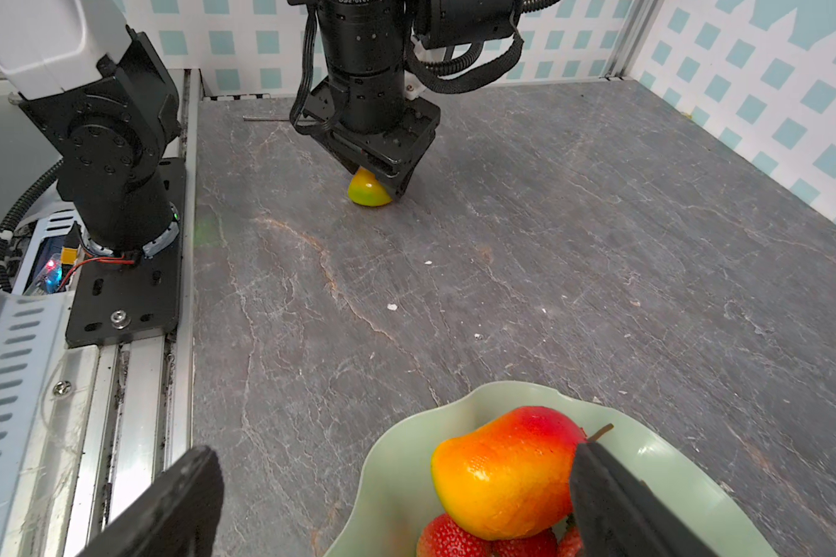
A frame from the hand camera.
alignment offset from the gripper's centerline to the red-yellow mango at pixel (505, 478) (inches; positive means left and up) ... [-2.1, -3.8]
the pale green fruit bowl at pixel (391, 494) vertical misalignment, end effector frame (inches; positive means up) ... -4.9
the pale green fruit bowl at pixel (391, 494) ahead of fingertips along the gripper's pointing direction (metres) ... 0.077
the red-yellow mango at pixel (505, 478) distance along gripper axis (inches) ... 2.6
